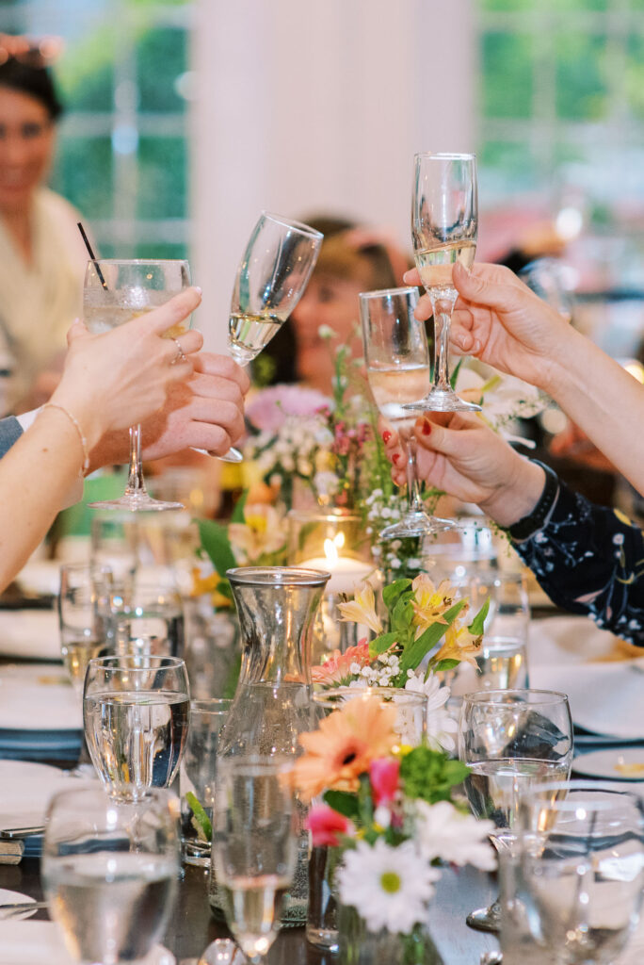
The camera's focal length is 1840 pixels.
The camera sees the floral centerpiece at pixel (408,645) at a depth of 1.30 m.
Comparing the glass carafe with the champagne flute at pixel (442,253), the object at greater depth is the champagne flute.
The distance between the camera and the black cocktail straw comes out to 1.46 m.
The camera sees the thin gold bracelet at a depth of 1.29 m.
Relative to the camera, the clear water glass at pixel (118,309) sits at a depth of 1.45 m.
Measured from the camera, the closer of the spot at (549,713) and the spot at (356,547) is the spot at (549,713).
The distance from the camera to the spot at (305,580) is 1.25 m.
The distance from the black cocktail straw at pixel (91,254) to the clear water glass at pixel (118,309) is 0.05 m.
